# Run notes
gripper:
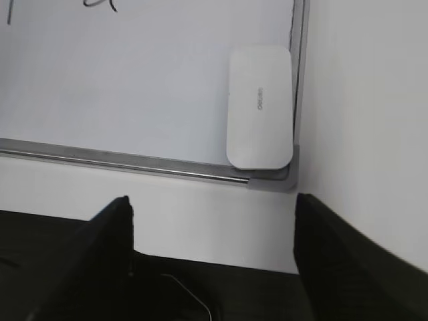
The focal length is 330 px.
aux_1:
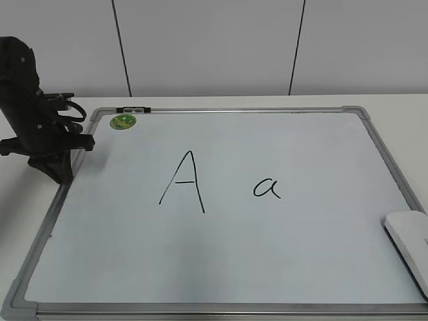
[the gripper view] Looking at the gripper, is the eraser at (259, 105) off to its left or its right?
Right.
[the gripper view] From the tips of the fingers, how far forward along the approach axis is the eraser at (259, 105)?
200 millimetres.
